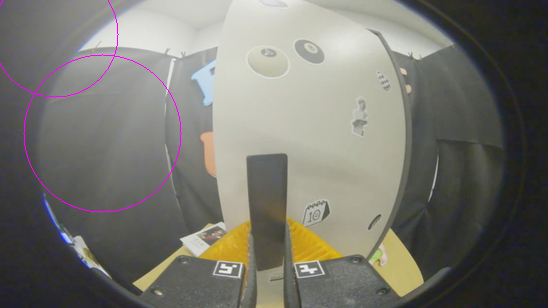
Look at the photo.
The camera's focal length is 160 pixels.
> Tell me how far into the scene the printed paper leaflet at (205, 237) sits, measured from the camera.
Around 573 mm.
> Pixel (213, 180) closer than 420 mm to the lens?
no
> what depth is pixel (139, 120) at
Its depth is about 717 mm.
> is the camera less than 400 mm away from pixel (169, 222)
no
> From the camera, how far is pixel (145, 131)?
Its depth is about 757 mm.
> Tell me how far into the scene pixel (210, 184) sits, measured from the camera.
Roughly 883 mm from the viewpoint.
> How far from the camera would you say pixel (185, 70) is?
Looks like 905 mm.
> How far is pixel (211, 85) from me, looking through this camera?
897 mm.
